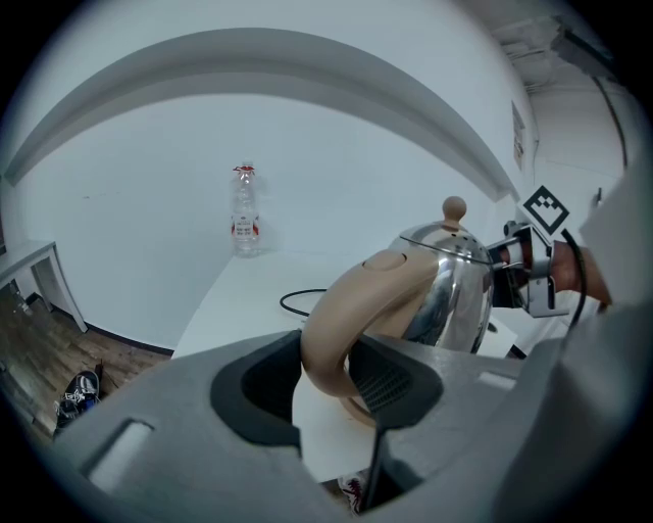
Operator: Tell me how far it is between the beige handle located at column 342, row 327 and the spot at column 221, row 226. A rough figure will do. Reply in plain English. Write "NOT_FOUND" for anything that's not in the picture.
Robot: It comes to 57 centimetres.
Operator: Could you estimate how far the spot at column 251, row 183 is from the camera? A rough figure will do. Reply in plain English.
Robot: The depth is 45 centimetres.
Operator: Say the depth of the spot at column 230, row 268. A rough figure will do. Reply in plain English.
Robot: It's roughly 41 centimetres from the lens.
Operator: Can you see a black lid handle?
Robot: No.
